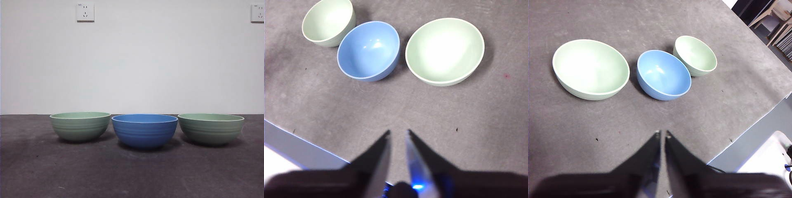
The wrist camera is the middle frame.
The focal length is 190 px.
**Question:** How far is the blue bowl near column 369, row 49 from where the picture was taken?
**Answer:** 43.5 cm

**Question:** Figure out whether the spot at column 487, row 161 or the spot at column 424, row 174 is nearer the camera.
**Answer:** the spot at column 424, row 174

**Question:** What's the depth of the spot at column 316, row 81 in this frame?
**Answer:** 45.4 cm

